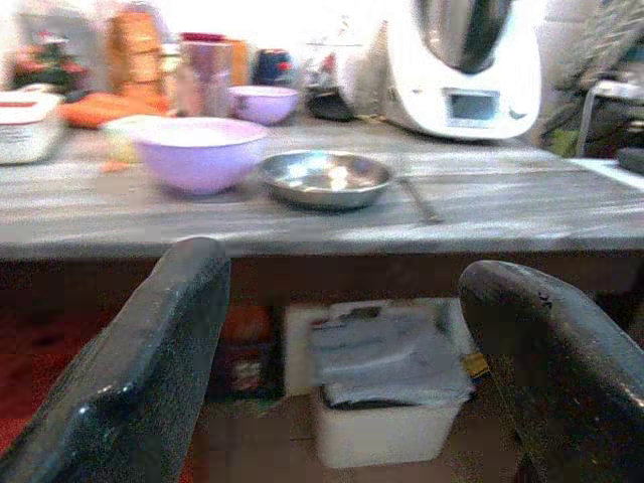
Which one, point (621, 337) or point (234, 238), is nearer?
point (621, 337)

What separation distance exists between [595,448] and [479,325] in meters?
0.037

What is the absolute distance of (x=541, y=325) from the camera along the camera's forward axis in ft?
0.236

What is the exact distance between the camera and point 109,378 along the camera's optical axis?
5.6cm

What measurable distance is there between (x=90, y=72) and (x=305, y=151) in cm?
57.6

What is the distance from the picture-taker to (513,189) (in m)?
0.534

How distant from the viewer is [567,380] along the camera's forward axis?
6.5 cm

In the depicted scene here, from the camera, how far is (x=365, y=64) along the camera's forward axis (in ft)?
3.087

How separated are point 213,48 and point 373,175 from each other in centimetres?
30.7

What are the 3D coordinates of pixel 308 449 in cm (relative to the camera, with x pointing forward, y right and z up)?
(97.1, -4.1, -50.2)

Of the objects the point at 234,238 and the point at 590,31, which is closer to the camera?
the point at 234,238

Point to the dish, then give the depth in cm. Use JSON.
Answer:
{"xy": [324, 178], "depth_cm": 50.2}

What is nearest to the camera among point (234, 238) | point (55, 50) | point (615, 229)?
point (234, 238)

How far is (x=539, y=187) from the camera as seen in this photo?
55.2 cm

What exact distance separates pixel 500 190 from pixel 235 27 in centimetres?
71.2

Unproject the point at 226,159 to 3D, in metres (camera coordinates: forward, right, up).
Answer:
(0.415, -0.101, 0.081)

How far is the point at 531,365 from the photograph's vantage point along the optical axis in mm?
75

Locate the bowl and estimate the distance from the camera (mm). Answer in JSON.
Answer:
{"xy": [199, 150], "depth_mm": 397}

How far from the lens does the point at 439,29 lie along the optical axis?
78.8 centimetres
